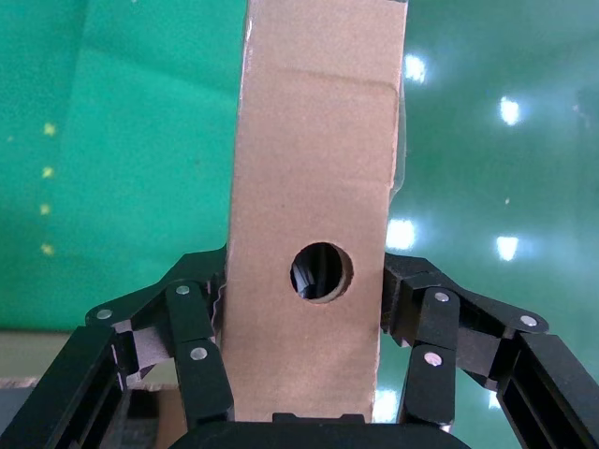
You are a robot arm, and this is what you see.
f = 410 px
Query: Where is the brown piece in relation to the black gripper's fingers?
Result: The brown piece is between the two black gripper fingers.
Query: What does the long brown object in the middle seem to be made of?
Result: Cardboard
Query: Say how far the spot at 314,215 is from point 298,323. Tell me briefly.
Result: approx 3.4cm
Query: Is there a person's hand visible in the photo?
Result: No, none is visible.
